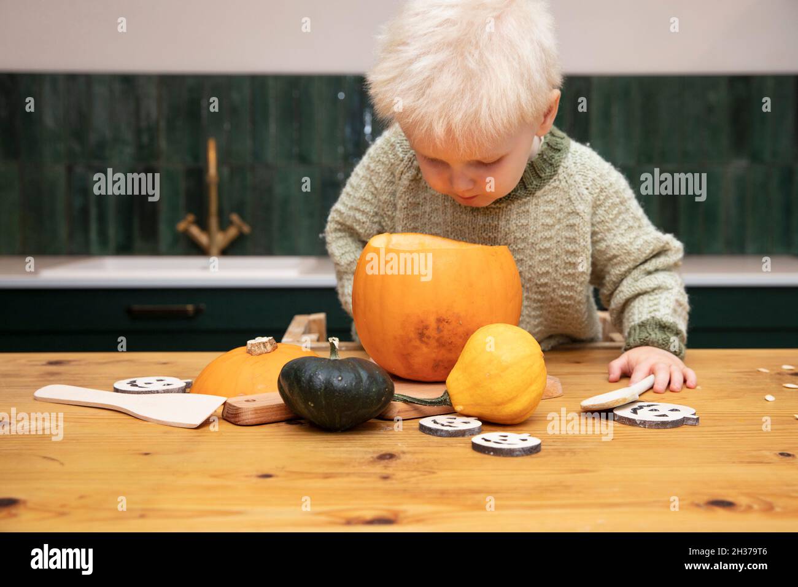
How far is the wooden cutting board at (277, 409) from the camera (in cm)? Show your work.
Endpoints: (223, 407), (562, 392)
Physical size ≈ 31.1 cm
Size in pixels = √((562 − 223)² + (407 − 392)²) = 339 px
Focal length ≈ 760 px
Depth = focal length × physical size ÷ size in pixels = 760 × 31.1 ÷ 339 = 69.7 cm
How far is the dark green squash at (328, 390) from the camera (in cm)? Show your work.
Endpoints: (289, 361), (377, 416)
Physical size ≈ 8.9 cm
Size in pixels = √((377 − 289)² + (416 − 361)²) = 104 px
Depth = focal length × physical size ÷ size in pixels = 760 × 8.9 ÷ 104 = 65.0 cm
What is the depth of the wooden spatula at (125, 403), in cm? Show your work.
Endpoints: (33, 396), (219, 408)
Physical size ≈ 17.6 cm
Size in pixels = √((219 − 33)² + (408 − 396)²) = 186 px
Depth = focal length × physical size ÷ size in pixels = 760 × 17.6 ÷ 186 = 71.9 cm
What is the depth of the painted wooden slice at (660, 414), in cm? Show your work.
Endpoints: (612, 412), (698, 418)
Physical size ≈ 8.0 cm
Size in pixels = √((698 − 612)² + (418 − 412)²) = 86 px
Depth = focal length × physical size ÷ size in pixels = 760 × 8.0 ÷ 86 = 70.7 cm
